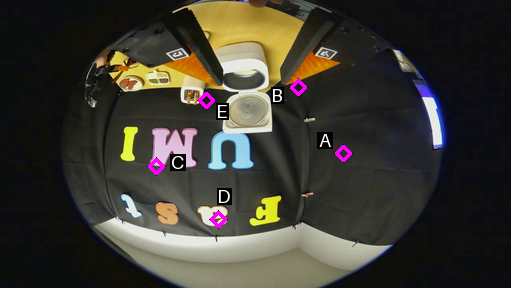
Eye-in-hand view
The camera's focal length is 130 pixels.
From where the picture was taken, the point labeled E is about 34.0 in away.
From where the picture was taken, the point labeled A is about 29.5 in away.
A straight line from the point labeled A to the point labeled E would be 42.8 in long.
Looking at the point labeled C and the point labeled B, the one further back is the point labeled B.
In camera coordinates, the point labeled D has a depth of 31.5 in.
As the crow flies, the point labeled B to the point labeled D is 58.5 in.
